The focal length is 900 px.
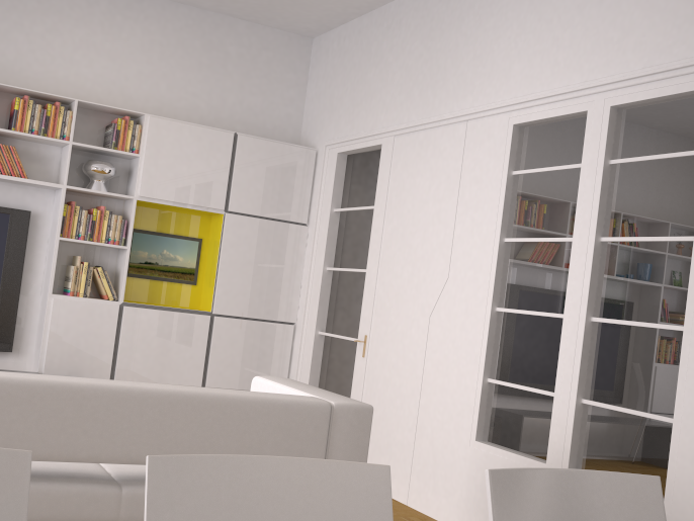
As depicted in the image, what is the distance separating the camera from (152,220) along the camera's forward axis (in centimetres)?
716

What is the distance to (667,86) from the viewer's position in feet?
14.1

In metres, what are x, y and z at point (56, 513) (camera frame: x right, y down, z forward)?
(-0.94, 0.82, 2.85)

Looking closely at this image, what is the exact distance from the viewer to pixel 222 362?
23.4 feet

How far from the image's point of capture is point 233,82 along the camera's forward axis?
7.57m

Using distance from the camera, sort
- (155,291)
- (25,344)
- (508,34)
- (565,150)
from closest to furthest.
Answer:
(565,150)
(508,34)
(25,344)
(155,291)

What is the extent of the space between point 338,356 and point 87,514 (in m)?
4.64

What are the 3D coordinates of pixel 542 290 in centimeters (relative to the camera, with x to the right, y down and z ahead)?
(106, 17, 493)

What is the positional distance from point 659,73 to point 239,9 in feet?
13.1

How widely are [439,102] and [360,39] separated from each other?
4.62ft

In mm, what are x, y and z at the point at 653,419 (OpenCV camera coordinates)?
(1390, 724, 4164)

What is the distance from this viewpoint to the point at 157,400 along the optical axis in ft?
9.85

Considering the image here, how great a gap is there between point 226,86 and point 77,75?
1244mm

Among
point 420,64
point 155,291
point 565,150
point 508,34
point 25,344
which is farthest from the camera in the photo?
point 155,291

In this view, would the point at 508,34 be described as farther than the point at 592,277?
Yes

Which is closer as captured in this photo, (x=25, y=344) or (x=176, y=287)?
(x=25, y=344)

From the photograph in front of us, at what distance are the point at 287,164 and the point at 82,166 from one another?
165cm

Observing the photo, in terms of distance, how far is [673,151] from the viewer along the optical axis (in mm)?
4278

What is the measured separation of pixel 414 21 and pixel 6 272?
11.5 ft

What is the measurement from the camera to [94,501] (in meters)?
2.91

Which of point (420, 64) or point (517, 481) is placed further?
point (420, 64)

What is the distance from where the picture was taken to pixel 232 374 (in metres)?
7.19

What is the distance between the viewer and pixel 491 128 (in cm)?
546
